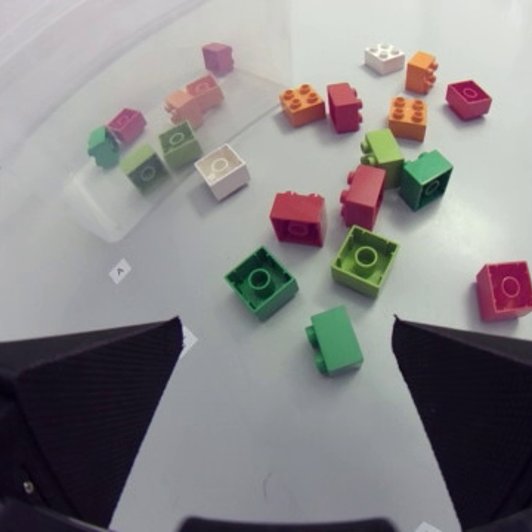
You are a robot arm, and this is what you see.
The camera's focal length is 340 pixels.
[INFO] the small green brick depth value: 6 in
